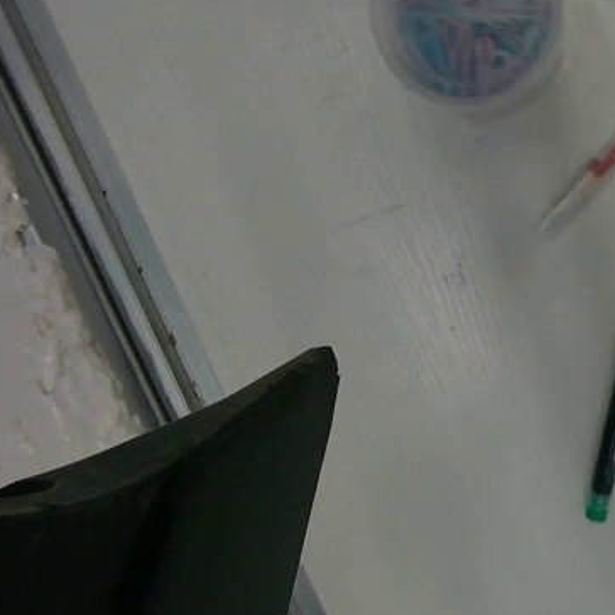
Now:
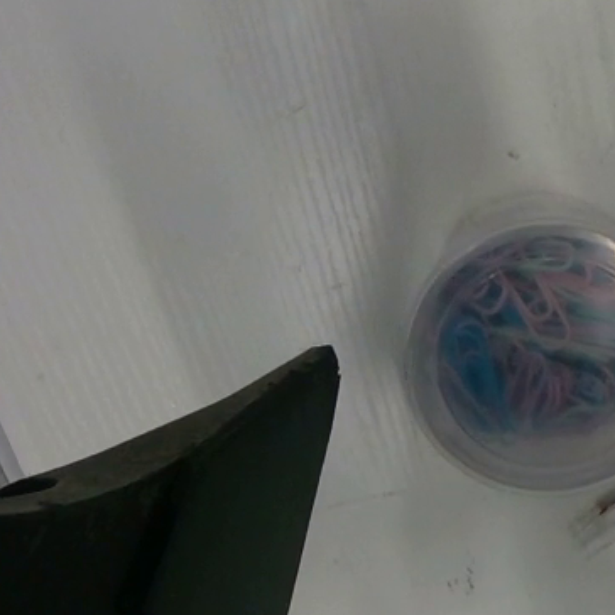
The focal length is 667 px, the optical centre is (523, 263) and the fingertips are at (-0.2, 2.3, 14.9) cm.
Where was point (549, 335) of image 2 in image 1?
[473, 13]
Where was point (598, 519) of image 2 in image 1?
[551, 213]
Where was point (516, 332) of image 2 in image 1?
[451, 14]
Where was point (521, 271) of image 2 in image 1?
out of view
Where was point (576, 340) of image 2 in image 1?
[491, 14]
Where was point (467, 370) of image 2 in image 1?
[423, 46]
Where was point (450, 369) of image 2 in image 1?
[412, 46]
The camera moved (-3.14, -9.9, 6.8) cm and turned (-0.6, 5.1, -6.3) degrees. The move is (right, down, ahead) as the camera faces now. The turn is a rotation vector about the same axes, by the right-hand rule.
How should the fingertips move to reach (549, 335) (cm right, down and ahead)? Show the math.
Match in image 1: (473, 13)
Lens distortion: small
Corrected for the turn = (473, 13) rotated by (0.6, -5.1, 6.3) degrees = (441, -5)
Parallax in y = -5 - 335 = -340 px
Pixels from centre = -5 - 263 = -268 px
Depth = (focal length * move down - pixels from centre * move ahead) / parallax = (667 * (-9.9) - (-268) * 6.8) / (-340) = (-6603.3 - (-1822.4)) / (-340) = -4780.9 / (-340) = 14.1 cm
Right of the camera = (x - centre x) * depth / focal length = (549 - 523) * 14.1 / 667 = 0.5 cm
Down from the camera = (y - centre y) * depth / focal length = (335 - 263) * 14.1 / 667 = 1.5 cm
Offset = (right, down, depth) - fingertips = (0.5, 1.5, 14.1) - (-0.2, 2.3, 14.9) = (0.7, -0.8, -0.8) cm
Between the fingers? maybe
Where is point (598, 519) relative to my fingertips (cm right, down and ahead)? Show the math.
Match in image 1: (551, 213)
Lens distortion: small
Corrected for the turn = (551, 213) rotated by (0.6, -5.1, 6.3) degrees = (497, 206)
Parallax in y = 206 - 519 = -313 px
Pixels from centre = 206 - 263 = -57 px
Depth = (focal length * move down - pixels from centre * move ahead) / parallax = (667 * (-9.9) - (-57) * 6.8) / (-313) = (-6603.3 - (-387.6)) / (-313) = -6215.7 / (-313) = 19.9 cm
Right of the camera = (x - centre x) * depth / focal length = (598 - 523) * 19.9 / 667 = 2.2 cm
Down from the camera = (y - centre y) * depth / focal length = (519 - 263) * 19.9 / 667 = 7.6 cm
Offset = (right, down, depth) - fingertips = (2.2, 7.6, 19.9) - (-0.2, 2.3, 14.9) = (2.4, 5.3, 5.0) cm
Between the fingers? no
